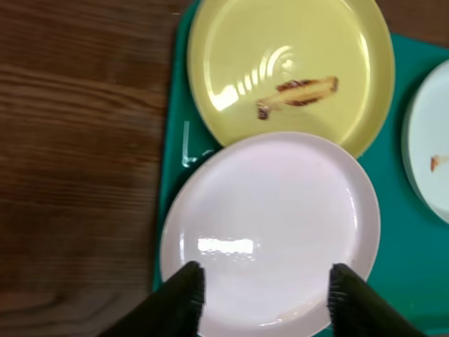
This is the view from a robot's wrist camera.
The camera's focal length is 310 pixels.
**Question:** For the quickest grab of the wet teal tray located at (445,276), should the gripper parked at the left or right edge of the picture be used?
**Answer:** right

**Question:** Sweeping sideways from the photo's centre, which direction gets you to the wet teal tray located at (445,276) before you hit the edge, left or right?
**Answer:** right

